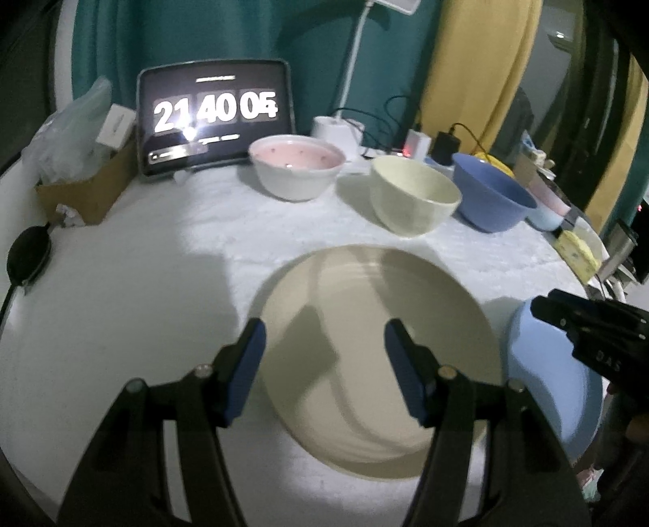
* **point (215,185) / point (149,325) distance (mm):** 214
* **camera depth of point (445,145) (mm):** 419
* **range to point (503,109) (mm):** 374
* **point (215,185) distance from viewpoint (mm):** 305
